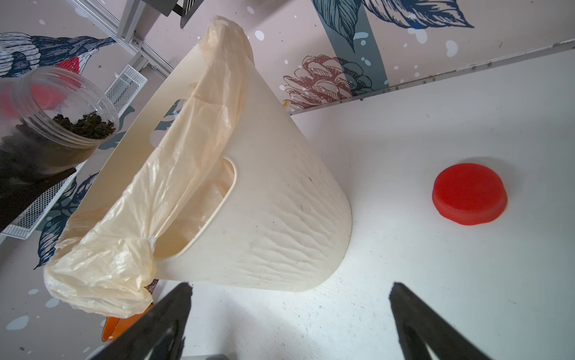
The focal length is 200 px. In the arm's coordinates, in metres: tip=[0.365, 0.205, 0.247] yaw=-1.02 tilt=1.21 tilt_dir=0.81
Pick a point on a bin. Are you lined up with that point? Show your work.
Bin: at (280, 199)
Going straight down, the gripper lands at: (398, 328)
Gap right in the picture ≈ -0.041 m
Gap up in the picture ≈ 0.088 m
Picture right, in the arm's axes = (cos(yaw), sin(yaw)) = (cos(-1.02), sin(-1.02)) = (0.523, -0.852)
Picture up, in the arm's axes = (-sin(yaw), cos(yaw)) = (0.852, 0.523)
Move = gap right × picture right + gap up × picture up = -0.041 × (0.523, -0.852) + 0.088 × (0.852, 0.523) = (0.054, 0.081) m
Target = tip + move = (0.365, 0.205) + (0.054, 0.081) = (0.419, 0.286) m
Distance to move = √(0.054² + 0.081²) = 0.097 m
Lined up (within 0.02 m)? 0.097 ≥ 0.02, so no
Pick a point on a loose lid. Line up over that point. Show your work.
Loose lid: at (469, 194)
Going straight down, the gripper lands at: (398, 328)
Gap right in the picture ≈ 0.124 m
Gap up in the picture ≈ 0.118 m
Picture right, in the arm's axes = (cos(yaw), sin(yaw)) = (cos(-1.02), sin(-1.02)) = (0.523, -0.852)
Picture up, in the arm's axes = (-sin(yaw), cos(yaw)) = (0.852, 0.523)
Move = gap right × picture right + gap up × picture up = 0.124 × (0.523, -0.852) + 0.118 × (0.852, 0.523) = (0.165, -0.044) m
Target = tip + move = (0.365, 0.205) + (0.165, -0.044) = (0.530, 0.161) m
Distance to move = √(0.165² + (-0.044)²) = 0.171 m
Already lined up (within 0.02 m)? 0.171 ≥ 0.02, so no
